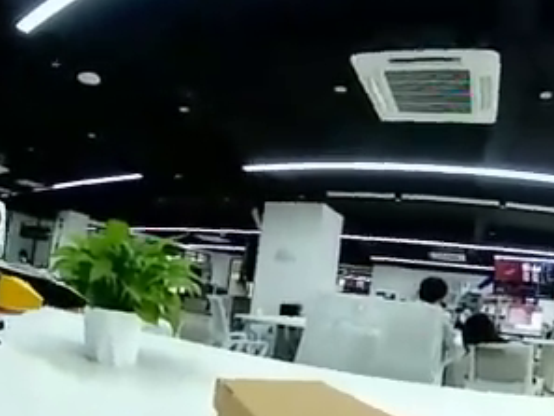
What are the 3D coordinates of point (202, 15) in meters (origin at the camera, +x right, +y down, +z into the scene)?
(-0.501, -1.313, 2.393)

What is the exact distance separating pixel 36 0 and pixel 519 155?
4321 millimetres

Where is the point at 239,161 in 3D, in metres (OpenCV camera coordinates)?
(-0.444, -0.567, 4.699)

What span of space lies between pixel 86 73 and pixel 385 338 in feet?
10.630

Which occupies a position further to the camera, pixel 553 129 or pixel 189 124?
pixel 189 124

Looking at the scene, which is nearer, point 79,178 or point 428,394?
point 428,394

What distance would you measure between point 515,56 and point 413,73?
754mm

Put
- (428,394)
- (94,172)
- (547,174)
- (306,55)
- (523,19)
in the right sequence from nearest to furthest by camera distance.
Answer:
(428,394) < (523,19) < (306,55) < (547,174) < (94,172)

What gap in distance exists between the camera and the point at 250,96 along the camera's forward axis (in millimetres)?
3340

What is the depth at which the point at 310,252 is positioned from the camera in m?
5.145

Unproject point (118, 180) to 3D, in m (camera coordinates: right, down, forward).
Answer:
(-2.284, -0.472, 5.378)

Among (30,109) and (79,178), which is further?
(79,178)

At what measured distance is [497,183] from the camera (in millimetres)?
4165

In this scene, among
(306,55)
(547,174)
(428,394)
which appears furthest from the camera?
(547,174)

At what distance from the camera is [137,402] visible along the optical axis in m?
0.566

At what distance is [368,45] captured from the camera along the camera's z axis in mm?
2486

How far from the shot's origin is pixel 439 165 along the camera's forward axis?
3.927m

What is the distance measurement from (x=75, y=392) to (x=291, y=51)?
8.597 feet

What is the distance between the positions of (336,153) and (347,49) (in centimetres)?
170.0

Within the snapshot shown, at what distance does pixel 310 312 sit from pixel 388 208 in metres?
4.378

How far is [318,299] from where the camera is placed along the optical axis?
4.296ft

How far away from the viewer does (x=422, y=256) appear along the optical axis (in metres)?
4.986

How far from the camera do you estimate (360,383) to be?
971 millimetres
